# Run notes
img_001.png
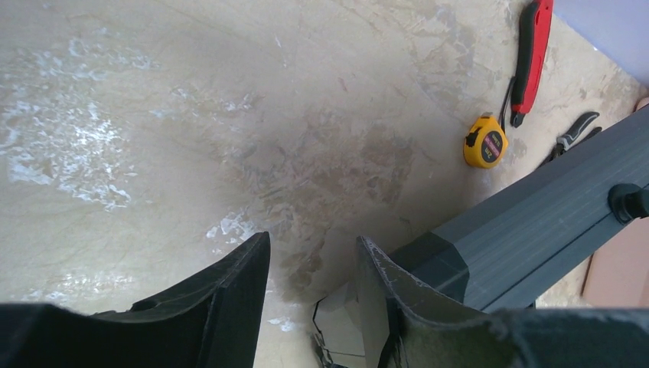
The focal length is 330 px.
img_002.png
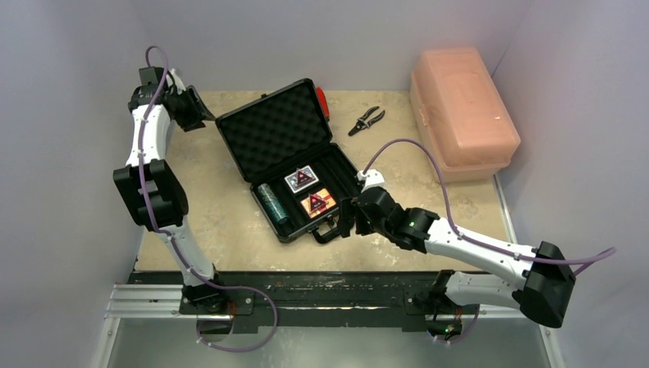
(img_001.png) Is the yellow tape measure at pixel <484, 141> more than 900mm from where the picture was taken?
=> no
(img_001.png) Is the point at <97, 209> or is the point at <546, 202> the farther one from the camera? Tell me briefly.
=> The point at <97, 209>, I'd say.
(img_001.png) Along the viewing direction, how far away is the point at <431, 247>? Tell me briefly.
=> About 154mm.
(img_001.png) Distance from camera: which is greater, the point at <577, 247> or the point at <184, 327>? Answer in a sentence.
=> The point at <577, 247> is further away.
